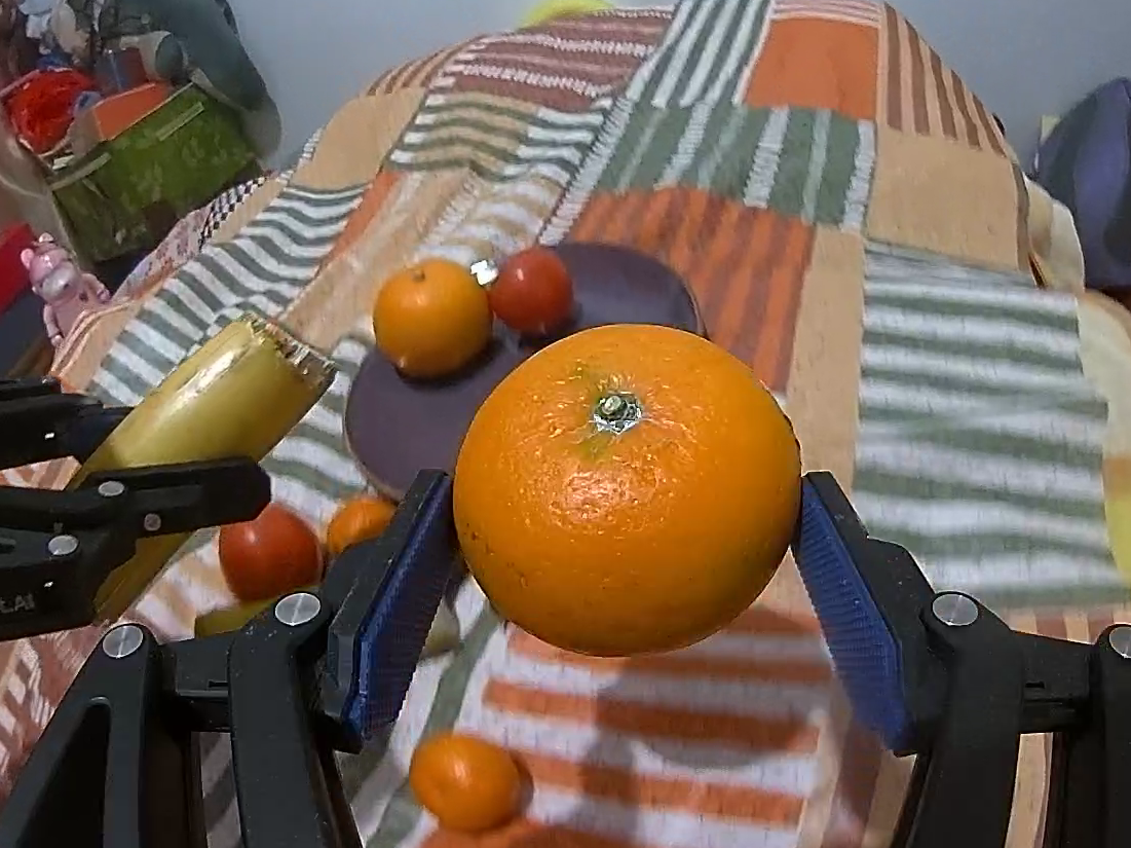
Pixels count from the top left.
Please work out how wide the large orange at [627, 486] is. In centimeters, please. 5.7
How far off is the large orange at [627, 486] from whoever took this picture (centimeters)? 9.0
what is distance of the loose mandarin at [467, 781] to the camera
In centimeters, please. 15.2
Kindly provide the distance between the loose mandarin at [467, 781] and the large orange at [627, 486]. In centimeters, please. 13.6
